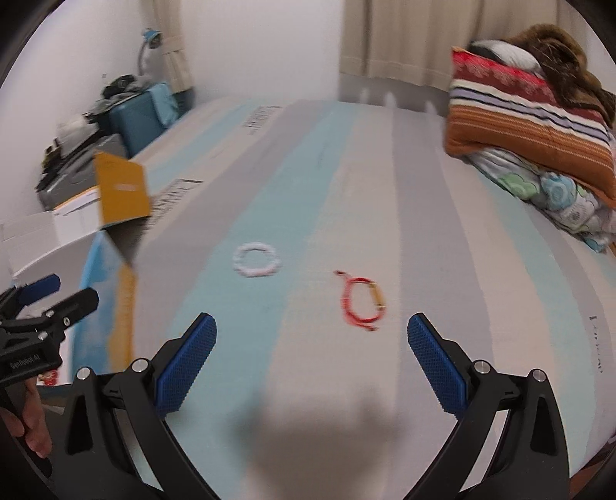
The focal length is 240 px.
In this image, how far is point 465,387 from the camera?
0.186 ft

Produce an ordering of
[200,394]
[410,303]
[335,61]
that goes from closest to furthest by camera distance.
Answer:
[200,394] < [410,303] < [335,61]

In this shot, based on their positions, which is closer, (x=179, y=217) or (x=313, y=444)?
(x=313, y=444)

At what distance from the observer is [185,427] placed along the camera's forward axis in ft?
0.61

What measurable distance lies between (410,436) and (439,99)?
4.040ft

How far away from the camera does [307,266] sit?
353 millimetres

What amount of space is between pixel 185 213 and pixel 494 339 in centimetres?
61.1

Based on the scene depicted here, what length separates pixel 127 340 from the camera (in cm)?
24.1

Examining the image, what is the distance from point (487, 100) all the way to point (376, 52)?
0.47 m

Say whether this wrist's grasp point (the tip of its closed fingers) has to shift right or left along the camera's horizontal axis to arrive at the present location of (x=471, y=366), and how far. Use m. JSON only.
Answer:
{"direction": "right", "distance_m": 0.055}

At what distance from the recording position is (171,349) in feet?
0.24

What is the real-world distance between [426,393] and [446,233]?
12.02 inches

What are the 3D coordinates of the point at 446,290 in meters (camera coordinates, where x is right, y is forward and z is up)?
(0.202, 0.319, -0.060)

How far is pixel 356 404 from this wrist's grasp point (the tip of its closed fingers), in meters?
0.17

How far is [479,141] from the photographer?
1.834ft

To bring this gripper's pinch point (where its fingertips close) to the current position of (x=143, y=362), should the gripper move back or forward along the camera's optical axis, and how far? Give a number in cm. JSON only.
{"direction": "back", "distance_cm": 6.8}

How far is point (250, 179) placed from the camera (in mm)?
540

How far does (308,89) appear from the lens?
953mm

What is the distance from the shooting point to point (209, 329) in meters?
0.10

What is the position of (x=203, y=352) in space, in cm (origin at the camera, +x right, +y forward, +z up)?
(-5.0, 9.1, -4.5)

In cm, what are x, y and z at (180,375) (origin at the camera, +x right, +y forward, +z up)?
(-5.0, 6.9, -4.6)

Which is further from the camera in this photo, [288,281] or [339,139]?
[339,139]

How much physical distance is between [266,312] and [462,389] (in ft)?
0.88

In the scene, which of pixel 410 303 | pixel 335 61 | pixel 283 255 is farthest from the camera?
pixel 335 61

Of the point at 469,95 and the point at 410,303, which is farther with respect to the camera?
the point at 469,95

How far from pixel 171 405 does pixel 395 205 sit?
0.49 metres

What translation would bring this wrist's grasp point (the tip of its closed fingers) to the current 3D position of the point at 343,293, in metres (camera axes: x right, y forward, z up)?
(0.038, 0.189, -0.022)
